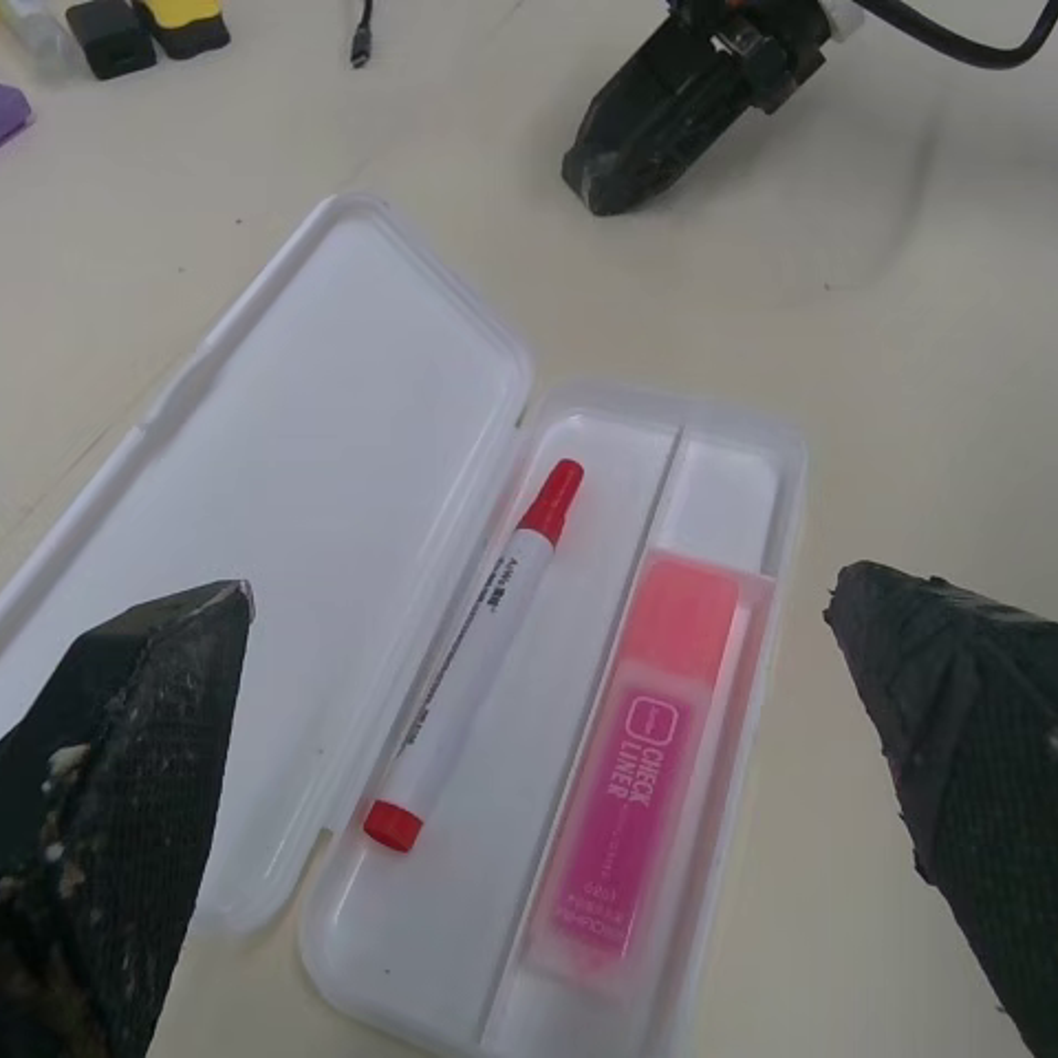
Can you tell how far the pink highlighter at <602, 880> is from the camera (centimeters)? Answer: I'd say 19.5 centimeters.
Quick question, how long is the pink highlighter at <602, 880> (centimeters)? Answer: Looks like 11.1 centimeters.
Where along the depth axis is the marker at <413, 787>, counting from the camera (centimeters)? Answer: The camera is 21.4 centimeters from the marker at <413, 787>.
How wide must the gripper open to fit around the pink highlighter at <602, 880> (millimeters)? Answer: It's about 26 millimeters across.
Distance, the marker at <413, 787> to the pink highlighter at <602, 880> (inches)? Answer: Around 2.0 inches, point to point.
